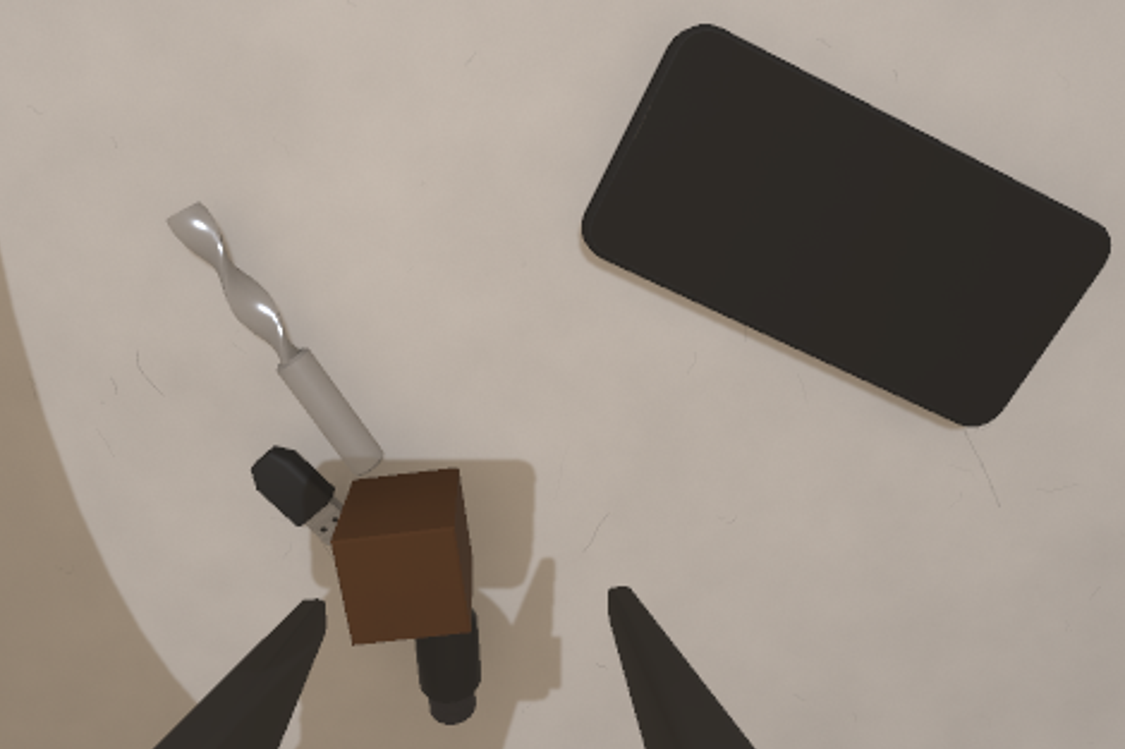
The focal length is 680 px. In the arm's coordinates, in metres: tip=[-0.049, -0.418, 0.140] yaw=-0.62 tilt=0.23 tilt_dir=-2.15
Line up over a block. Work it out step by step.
Block: pixel (405, 556)
Spot straight below the gripper: (472, 433)
Offset right in the picture ~ -0.019 m
Offset up in the picture ~ -0.020 m
Picture right, in the arm's axes = (cos(yaw), sin(yaw)) = (cos(-0.62), sin(-0.62)) = (0.814, -0.581)
Picture up, in the arm's axes = (-sin(yaw), cos(yaw)) = (0.581, 0.814)
Move = offset right * picture right + offset up * picture up = -0.019 * (0.814, -0.581) + (-0.020) * (0.581, 0.814) = (-0.027, -0.005) m
Target = tip + move = (-0.049, -0.418) + (-0.027, -0.005) = (-0.076, -0.423) m
Distance to move = sqrt((-0.027)**2 + (-0.005)**2) = 0.027 m
Lined up before moving (within 0.02 m)? 0.027 >= 0.02, so no
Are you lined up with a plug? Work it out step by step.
Plug: pixel (298, 491)
Spot straight below the gripper: (472, 433)
Offset right in the picture ~ -0.056 m
Offset up in the picture ~ -0.013 m
Picture right, in the arm's axes = (cos(yaw), sin(yaw)) = (cos(-0.62), sin(-0.62)) = (0.814, -0.581)
Picture up, in the arm's axes = (-sin(yaw), cos(yaw)) = (0.581, 0.814)
Move = offset right * picture right + offset up * picture up = -0.056 * (0.814, -0.581) + (-0.013) * (0.581, 0.814) = (-0.053, 0.022) m
Target = tip + move = (-0.049, -0.418) + (-0.053, 0.022) = (-0.102, -0.396) m
Distance to move = sqrt((-0.053)**2 + 0.022**2) = 0.057 m
Lined up (within 0.02 m)? 0.057 >= 0.02, so no
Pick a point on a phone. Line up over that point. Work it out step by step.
Phone: pixel (838, 228)
Spot straight below the gripper: (472, 433)
Offset right in the picture ~ 0.111 m
Offset up in the picture ~ 0.063 m
Picture right, in the arm's axes = (cos(yaw), sin(yaw)) = (cos(-0.62), sin(-0.62)) = (0.814, -0.581)
Picture up, in the arm's axes = (-sin(yaw), cos(yaw)) = (0.581, 0.814)
Move = offset right * picture right + offset up * picture up = 0.111 * (0.814, -0.581) + 0.063 * (0.581, 0.814) = (0.127, -0.013) m
Target = tip + move = (-0.049, -0.418) + (0.127, -0.013) = (0.078, -0.431) m
Distance to move = sqrt(0.127**2 + (-0.013)**2) = 0.128 m
Lined up before moving (within 0.02 m)? 0.128 >= 0.02, so no
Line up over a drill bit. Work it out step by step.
Drill bit: pixel (271, 329)
Spot straight below the gripper: (472, 433)
Offset right in the picture ~ -0.058 m
Offset up in the picture ~ 0.041 m
Picture right, in the arm's axes = (cos(yaw), sin(yaw)) = (cos(-0.62), sin(-0.62)) = (0.814, -0.581)
Picture up, in the arm's axes = (-sin(yaw), cos(yaw)) = (0.581, 0.814)
Move = offset right * picture right + offset up * picture up = -0.058 * (0.814, -0.581) + 0.041 * (0.581, 0.814) = (-0.023, 0.067) m
Target = tip + move = (-0.049, -0.418) + (-0.023, 0.067) = (-0.072, -0.351) m
Distance to move = sqrt((-0.023)**2 + 0.067**2) = 0.071 m
Lined up before moving (within 0.02 m)? 0.071 >= 0.02, so no
